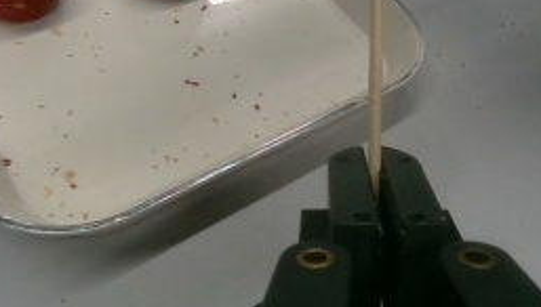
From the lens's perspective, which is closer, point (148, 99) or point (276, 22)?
point (148, 99)

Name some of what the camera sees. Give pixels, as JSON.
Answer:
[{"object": "shallow white square tray", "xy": [192, 196]}]

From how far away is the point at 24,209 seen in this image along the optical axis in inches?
5.14

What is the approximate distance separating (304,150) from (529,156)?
85 mm

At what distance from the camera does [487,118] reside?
0.554 ft

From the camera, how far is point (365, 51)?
18.0 cm

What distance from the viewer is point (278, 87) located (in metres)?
0.164

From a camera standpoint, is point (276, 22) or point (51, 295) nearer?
point (51, 295)

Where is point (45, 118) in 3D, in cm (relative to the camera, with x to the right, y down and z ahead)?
(-6.8, -1.1, 14.9)

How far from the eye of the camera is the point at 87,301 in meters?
0.122

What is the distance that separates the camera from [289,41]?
0.178 meters

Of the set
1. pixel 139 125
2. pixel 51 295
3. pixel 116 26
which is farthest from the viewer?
pixel 116 26

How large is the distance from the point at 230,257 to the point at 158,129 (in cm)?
4.8

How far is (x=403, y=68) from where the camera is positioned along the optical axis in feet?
0.539

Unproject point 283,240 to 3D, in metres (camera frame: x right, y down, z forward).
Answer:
(0.004, 0.026, 0.135)

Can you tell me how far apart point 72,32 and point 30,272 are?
86mm

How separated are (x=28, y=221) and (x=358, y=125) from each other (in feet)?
0.342

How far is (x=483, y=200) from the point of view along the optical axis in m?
0.148
